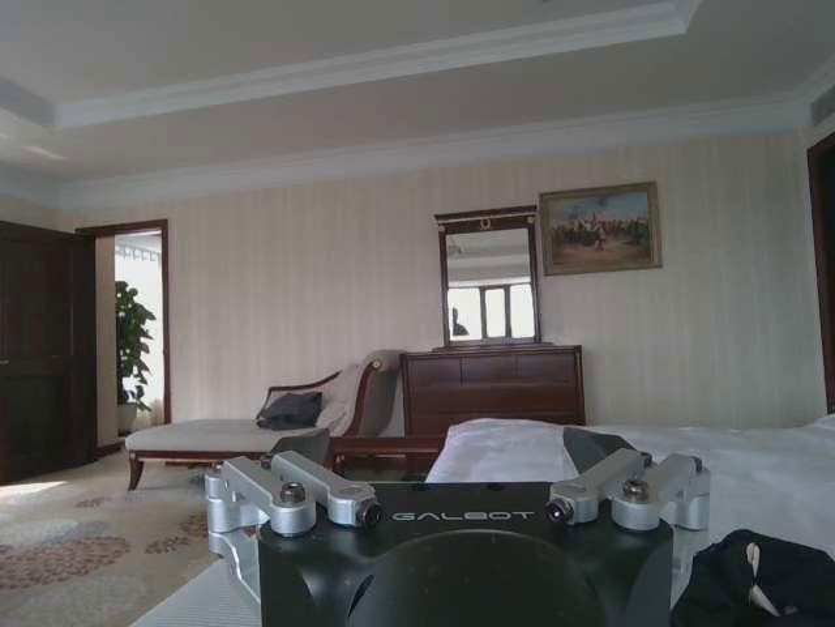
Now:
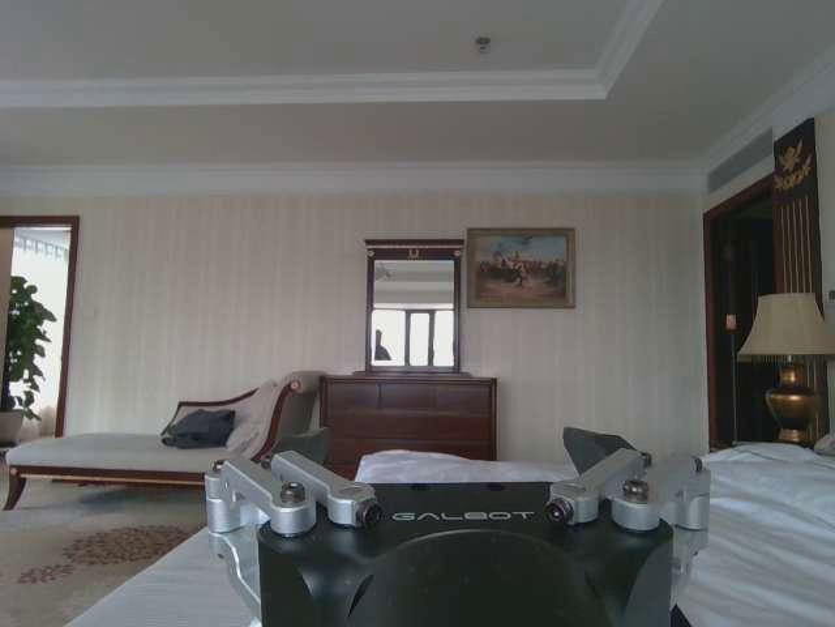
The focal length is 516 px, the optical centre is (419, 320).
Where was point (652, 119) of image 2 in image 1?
[741, 49]
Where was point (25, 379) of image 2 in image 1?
[135, 374]
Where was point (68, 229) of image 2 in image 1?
[158, 233]
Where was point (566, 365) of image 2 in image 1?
[656, 328]
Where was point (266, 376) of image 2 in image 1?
[349, 358]
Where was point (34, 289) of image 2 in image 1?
[135, 291]
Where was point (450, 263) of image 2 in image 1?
[524, 231]
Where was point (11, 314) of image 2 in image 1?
[118, 316]
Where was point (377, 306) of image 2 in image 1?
[452, 281]
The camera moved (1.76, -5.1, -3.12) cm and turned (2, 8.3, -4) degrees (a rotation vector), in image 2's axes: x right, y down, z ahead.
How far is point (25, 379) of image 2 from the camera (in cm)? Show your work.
Same point in image 1: (135, 374)
Lens distortion: small
With the camera's turn undone = (135, 374) rotated by (-2, -8.3, 4) degrees = (23, 374)
Shift in y = 374 - 379 = -5 px, too small to triangulate
Estimated depth ≈ 497.6 cm
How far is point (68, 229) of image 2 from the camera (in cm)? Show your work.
Same point in image 1: (158, 233)
Lens distortion: small
With the camera's turn undone = (158, 233) rotated by (-2, -8.3, 4) degrees = (65, 222)
Shift in y = 222 - 229 = -7 px, too small to triangulate
Estimated depth ≈ 410.9 cm
